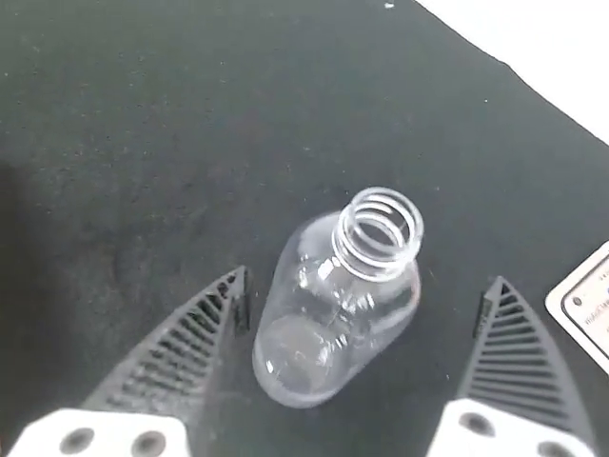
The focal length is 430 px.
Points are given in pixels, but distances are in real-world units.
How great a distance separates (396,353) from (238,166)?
12.5cm

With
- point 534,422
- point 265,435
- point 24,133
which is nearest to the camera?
point 534,422

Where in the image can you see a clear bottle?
[339, 293]

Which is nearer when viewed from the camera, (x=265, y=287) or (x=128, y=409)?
(x=128, y=409)

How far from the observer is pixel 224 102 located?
0.26 m

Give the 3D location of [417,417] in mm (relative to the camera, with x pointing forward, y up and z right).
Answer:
(182, -82, 50)

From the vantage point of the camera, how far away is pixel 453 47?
31.6cm

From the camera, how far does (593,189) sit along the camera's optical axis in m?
0.26

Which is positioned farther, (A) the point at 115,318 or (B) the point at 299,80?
(B) the point at 299,80

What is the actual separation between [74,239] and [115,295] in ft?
0.12

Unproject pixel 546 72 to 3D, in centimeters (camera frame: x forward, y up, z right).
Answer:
(32.5, 11.2, 18.5)

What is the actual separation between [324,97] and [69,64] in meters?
0.15

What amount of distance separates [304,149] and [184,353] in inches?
6.56

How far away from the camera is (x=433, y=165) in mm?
256

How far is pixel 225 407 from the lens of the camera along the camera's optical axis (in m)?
0.17

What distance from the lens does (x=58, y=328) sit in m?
0.18

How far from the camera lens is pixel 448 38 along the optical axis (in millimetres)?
320

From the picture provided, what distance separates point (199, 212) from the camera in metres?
0.22
